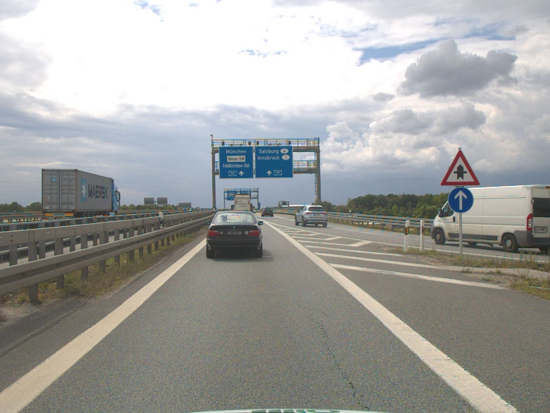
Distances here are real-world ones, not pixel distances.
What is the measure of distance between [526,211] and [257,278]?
1284cm

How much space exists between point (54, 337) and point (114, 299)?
9.18 feet

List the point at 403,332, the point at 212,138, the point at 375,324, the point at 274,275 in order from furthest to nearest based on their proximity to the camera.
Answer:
1. the point at 212,138
2. the point at 274,275
3. the point at 375,324
4. the point at 403,332

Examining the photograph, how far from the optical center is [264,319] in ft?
25.3

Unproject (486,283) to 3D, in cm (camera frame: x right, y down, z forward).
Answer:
(420, 145, 1108)

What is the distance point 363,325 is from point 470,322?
1.44 meters

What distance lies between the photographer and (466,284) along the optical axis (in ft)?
35.8

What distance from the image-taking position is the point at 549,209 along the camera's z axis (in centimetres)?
1979

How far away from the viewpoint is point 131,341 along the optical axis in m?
6.45

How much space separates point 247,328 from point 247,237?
7.93 metres

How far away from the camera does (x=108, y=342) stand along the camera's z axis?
6.40m

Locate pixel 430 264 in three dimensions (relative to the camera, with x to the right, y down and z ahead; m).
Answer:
(4.12, 1.46, 14.75)

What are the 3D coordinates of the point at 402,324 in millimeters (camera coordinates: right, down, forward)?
(1679, 1484, 7348)

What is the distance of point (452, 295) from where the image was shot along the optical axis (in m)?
9.65

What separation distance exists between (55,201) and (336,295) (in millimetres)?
32580

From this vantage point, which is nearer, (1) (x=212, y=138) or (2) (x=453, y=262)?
(2) (x=453, y=262)

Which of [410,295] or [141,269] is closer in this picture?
[410,295]

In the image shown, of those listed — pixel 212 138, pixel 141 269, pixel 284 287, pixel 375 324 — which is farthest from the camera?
pixel 212 138

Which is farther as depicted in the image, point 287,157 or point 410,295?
point 287,157

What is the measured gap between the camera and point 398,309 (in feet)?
27.5

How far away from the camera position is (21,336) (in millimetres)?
6667

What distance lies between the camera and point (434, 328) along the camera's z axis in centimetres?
714

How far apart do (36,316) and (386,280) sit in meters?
6.78
